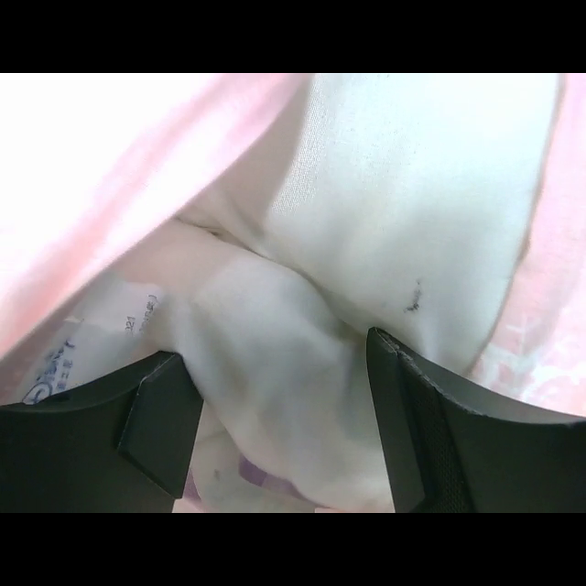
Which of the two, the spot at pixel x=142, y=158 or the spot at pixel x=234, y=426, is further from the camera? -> The spot at pixel x=234, y=426 sits farther back.
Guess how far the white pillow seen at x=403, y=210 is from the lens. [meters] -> It's 0.136 metres away.
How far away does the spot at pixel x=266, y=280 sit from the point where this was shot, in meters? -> Maybe 0.142 metres.
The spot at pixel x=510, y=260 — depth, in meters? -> Approximately 0.140 metres.
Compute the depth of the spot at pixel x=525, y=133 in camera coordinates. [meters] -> Somewhere near 0.134 metres.
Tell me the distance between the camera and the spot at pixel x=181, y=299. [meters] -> I'd estimate 0.138 metres.
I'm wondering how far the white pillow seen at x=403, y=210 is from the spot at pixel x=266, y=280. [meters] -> Roughly 0.059 metres in a straight line.
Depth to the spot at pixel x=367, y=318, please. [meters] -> It's 0.149 metres away.
